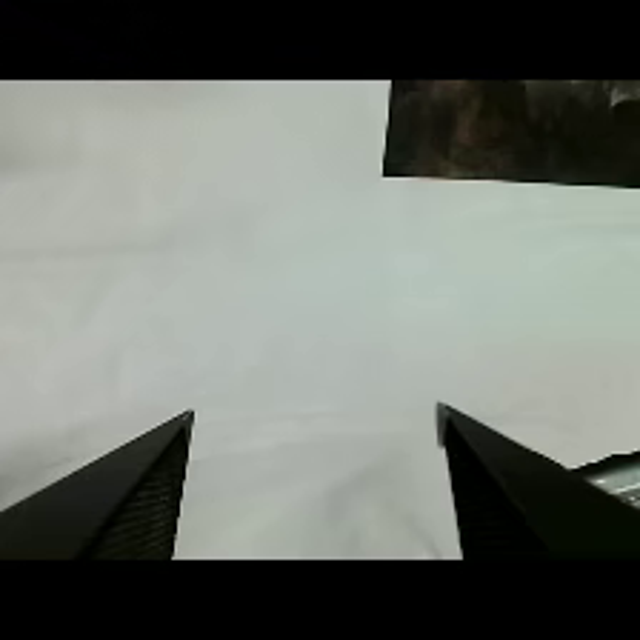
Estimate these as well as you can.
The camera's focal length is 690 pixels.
**farther from camera: the surface at <221, 464> or the surface at <64, 178>?**
surface at <221, 464>

**Which one is closer to the lens, the surface at <401, 381> or the surface at <101, 224>, in this image?**
surface at <101, 224>

**The surface at <55, 232>: more than 41 cm from the lens or not?**
Nope.

